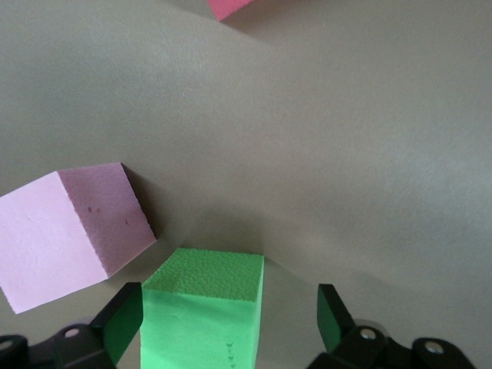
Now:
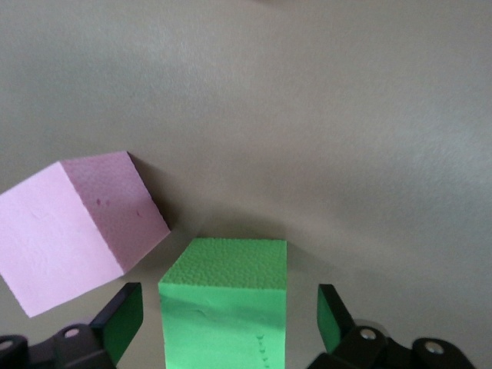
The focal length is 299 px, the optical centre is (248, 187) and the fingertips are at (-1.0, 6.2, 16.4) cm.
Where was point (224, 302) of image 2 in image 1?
[198, 310]
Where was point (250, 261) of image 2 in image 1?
[227, 273]
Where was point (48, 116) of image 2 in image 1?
[50, 125]
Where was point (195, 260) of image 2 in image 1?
[176, 269]
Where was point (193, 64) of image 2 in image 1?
[187, 88]
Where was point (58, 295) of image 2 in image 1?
[44, 294]
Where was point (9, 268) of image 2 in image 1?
[1, 266]
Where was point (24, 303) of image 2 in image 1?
[12, 300]
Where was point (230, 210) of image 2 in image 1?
[214, 223]
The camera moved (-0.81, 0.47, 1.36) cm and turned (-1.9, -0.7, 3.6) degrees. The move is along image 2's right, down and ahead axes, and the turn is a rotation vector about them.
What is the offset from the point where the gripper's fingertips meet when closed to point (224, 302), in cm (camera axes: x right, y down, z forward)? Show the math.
In image 1: (198, 310)
Lens distortion: small
Corrected for the turn = (198, 310) rotated by (1.9, 0.7, -3.6) degrees = (210, 301)
Disparity in x = 210 - 224 = -14 px
Pixels from centre = 210 - 248 = -38 px
Depth = (focal length * move right - pixels from centre * move ahead) / disparity = (299 * (-0.81) - (-38) * 1.36) / (-14) = (-242.19 - (-51.68)) / (-14) = -190.51 / (-14) = 13.6 cm
Right of the camera = (x - centre x) * depth / focal length = (224 - 248) * 13.6 / 299 = -1.1 cm
Down from the camera = (y - centre y) * depth / focal length = (302 - 187) * 13.6 / 299 = 5.2 cm
From the fingertips = (right, down, depth) - fingertips = (-1.1, 5.2, 13.6) - (-1.0, 6.2, 16.4) = (-0.1, -1.0, -2.8) cm
Between the fingers? maybe
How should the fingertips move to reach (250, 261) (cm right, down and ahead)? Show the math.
In image 1: (227, 273)
Lens distortion: small
Corrected for the turn = (227, 273) rotated by (1.9, 0.7, -3.6) degrees = (236, 263)
Disparity in x = 236 - 250 = -14 px
Pixels from centre = 236 - 248 = -12 px
Depth = (focal length * move right - pixels from centre * move ahead) / disparity = (299 * (-0.81) - (-12) * 1.36) / (-14) = (-242.19 - (-16.32)) / (-14) = -225.87 / (-14) = 16.1 cm
Right of the camera = (x - centre x) * depth / focal length = (250 - 248) * 16.1 / 299 = 0.1 cm
Down from the camera = (y - centre y) * depth / focal length = (261 - 187) * 16.1 / 299 = 4.0 cm
From the fingertips = (right, down, depth) - fingertips = (0.1, 4.0, 16.1) - (-1.0, 6.2, 16.4) = (1.1, -2.2, -0.3) cm
Between the fingers? no
